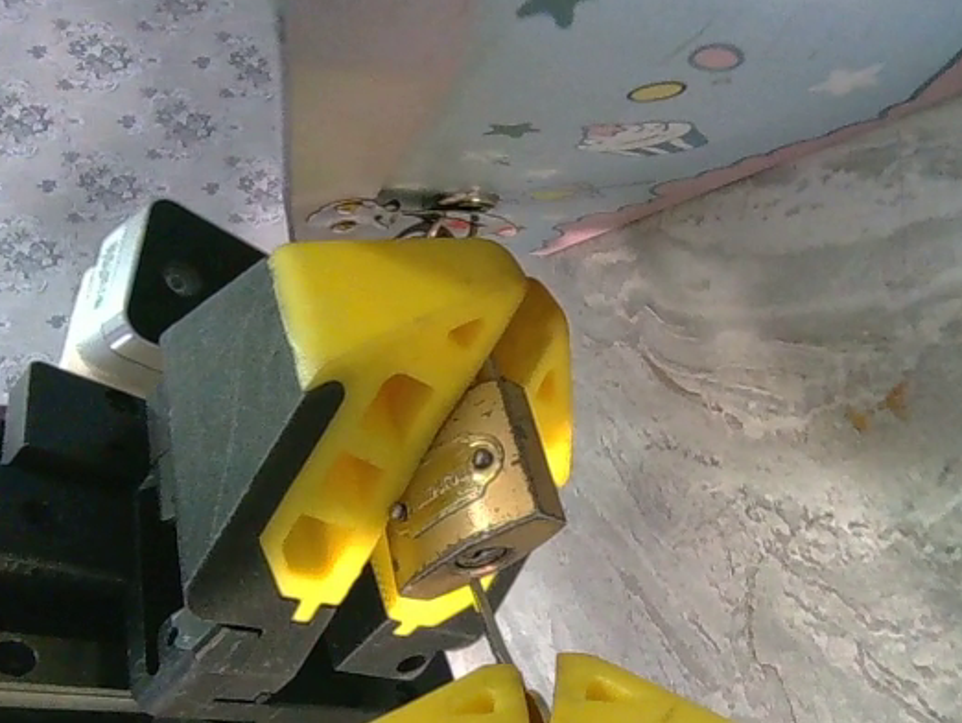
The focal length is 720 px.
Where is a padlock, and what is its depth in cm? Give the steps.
Location: (472, 493)
Opposite edges: (393, 511), (545, 460)
Apparent size = √((545 - 393)² + (511 - 460)²) = 160 px
Actual size ≈ 2.1 cm
Distance = focal length × actual size / apparent size = 720 × 2.1 / 160 = 9.4 cm
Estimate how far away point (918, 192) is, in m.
0.090
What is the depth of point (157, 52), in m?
0.620
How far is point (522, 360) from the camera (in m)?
0.102
